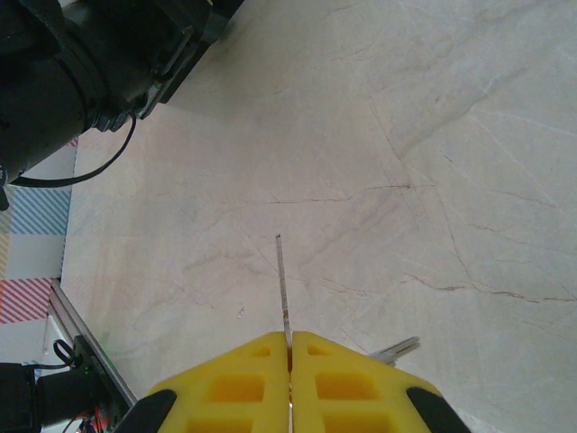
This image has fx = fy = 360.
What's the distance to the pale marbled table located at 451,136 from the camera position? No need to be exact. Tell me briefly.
Close to 168 millimetres.
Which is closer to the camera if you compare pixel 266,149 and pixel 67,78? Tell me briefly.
pixel 67,78
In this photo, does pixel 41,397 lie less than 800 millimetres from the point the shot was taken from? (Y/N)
Y.
